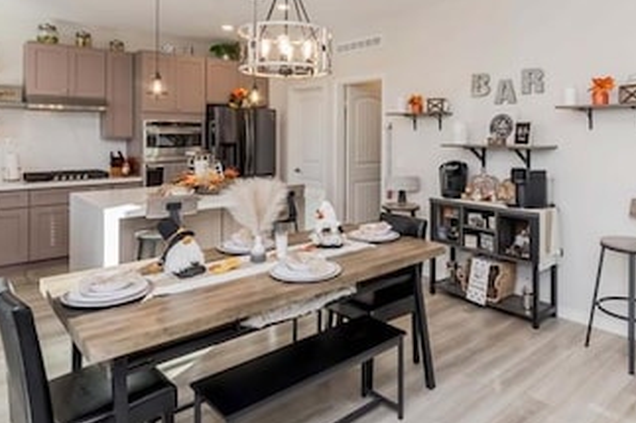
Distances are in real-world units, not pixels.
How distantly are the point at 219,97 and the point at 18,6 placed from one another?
2243 mm

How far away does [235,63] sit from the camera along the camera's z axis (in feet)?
21.0

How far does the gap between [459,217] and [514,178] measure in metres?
0.57

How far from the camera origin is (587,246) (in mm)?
3633

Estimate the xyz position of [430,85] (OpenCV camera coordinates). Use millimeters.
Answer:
(1092, -1219, 4575)

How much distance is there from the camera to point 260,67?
110 inches

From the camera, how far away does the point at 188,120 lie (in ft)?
20.1

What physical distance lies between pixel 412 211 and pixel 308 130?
2.31 m

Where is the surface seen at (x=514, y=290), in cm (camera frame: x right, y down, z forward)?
(163, 62, 411)

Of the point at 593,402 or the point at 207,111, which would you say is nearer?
the point at 593,402

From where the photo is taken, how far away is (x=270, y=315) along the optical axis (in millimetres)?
2278

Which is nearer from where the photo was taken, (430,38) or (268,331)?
(268,331)

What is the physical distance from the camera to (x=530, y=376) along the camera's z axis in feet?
9.83

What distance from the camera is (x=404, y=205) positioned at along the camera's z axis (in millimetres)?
4575

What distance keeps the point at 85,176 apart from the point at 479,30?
444 cm

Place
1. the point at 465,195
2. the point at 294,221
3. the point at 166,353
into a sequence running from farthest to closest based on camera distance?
the point at 294,221 → the point at 465,195 → the point at 166,353

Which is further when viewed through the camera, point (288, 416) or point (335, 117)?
point (335, 117)

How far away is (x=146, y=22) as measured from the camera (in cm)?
564

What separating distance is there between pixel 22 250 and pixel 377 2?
13.7 ft

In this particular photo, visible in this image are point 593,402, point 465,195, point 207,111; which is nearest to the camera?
point 593,402

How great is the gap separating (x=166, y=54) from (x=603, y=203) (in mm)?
4827

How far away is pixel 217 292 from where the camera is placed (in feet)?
7.06

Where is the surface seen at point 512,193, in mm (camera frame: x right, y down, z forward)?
(1539, -151, 3799)
